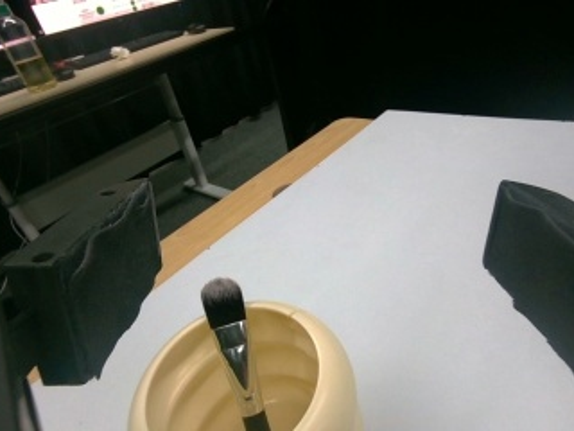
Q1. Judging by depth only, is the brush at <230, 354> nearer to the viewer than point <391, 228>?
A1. yes

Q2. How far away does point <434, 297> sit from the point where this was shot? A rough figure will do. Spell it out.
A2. twelve inches

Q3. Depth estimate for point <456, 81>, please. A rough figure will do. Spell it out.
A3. thirty inches

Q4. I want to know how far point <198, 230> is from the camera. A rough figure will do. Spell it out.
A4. twenty inches

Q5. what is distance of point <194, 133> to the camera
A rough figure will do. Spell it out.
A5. ninety-eight inches

